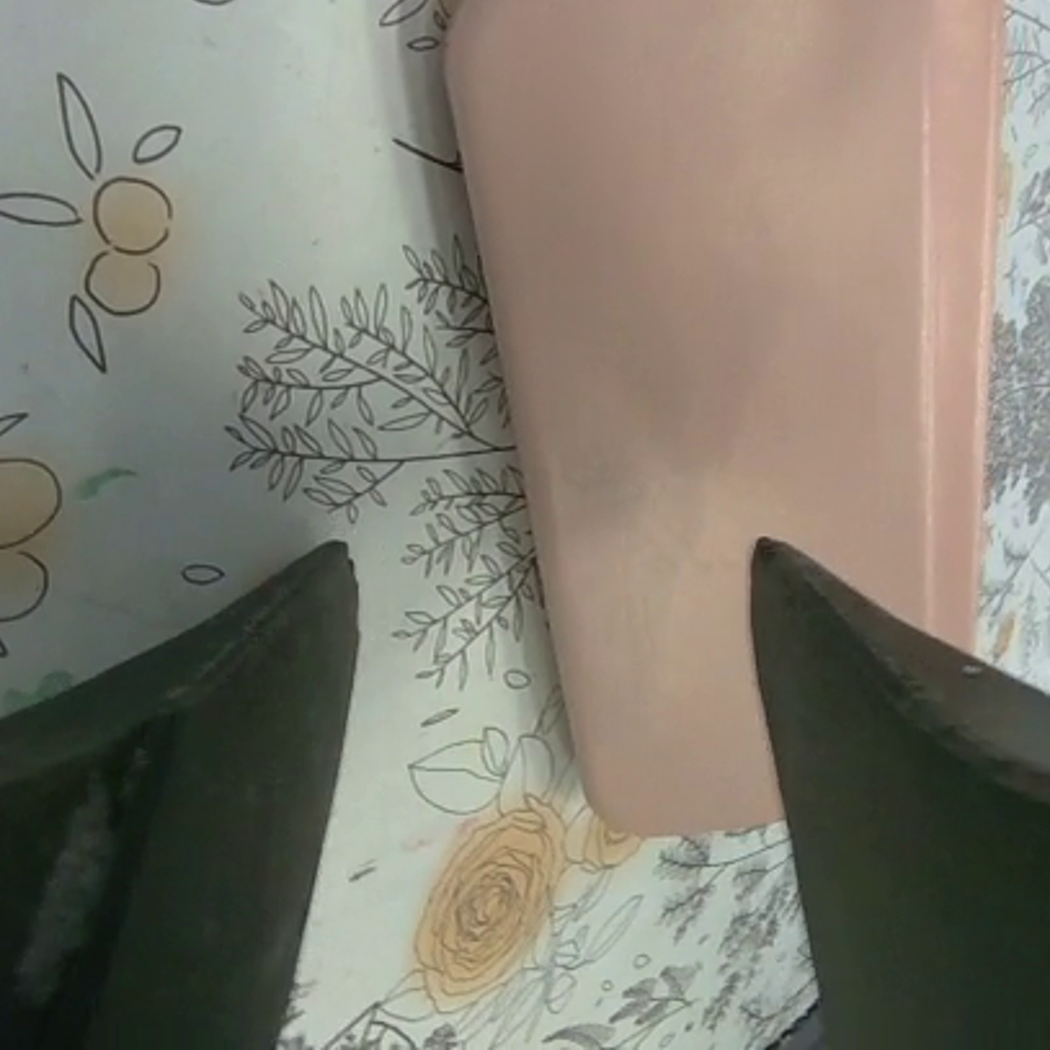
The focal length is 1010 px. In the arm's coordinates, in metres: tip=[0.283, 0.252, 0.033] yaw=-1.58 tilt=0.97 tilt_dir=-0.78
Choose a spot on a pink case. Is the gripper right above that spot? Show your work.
Pink case: at (757, 277)
Spot straight below the gripper: (438, 534)
Gap right in the image ≈ 0.030 m
Gap up in the image ≈ 0.041 m
Image right, in the arm's axes = (cos(yaw), sin(yaw)) = (cos(-1.58), sin(-1.58)) = (-0.009, -1.000)
Image up, in the arm's axes = (-sin(yaw), cos(yaw)) = (1.000, -0.009)
Move = gap right × image right + gap up × image up = 0.030 × (-0.009, -1.000) + 0.041 × (1.000, -0.009) = (0.041, -0.030) m
Goal = tip + move = (0.283, 0.252) + (0.041, -0.030) = (0.324, 0.222) m
Length of the move = √(0.041² + (-0.030)²) = 0.051 m
Lined up (within 0.02 m)? 0.051 ≥ 0.02, so no
